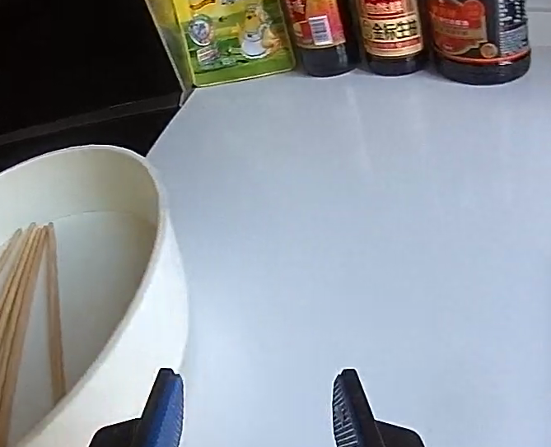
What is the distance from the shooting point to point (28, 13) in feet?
1.742

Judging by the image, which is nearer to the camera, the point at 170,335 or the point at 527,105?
the point at 170,335

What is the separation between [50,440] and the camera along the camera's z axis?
0.597 feet

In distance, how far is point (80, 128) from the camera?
2.026 feet

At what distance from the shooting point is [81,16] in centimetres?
52.2

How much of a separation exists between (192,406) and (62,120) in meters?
0.507

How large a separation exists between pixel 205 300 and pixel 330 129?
0.200 m

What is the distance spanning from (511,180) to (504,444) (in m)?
0.197

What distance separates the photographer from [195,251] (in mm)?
366

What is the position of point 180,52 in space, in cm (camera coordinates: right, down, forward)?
(-10.9, -20.3, 56.5)

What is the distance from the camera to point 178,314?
0.884 ft

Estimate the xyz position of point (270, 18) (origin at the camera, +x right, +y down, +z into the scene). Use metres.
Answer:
(-0.004, -0.229, 0.531)

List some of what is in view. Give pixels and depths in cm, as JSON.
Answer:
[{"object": "table", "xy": [419, 221], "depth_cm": 32.9}]

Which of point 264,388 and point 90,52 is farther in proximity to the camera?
point 90,52

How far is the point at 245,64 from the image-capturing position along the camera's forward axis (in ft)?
1.837

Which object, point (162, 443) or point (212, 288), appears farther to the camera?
point (212, 288)

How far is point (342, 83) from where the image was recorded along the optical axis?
0.506 meters

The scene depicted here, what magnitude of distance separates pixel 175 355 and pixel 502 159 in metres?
0.272
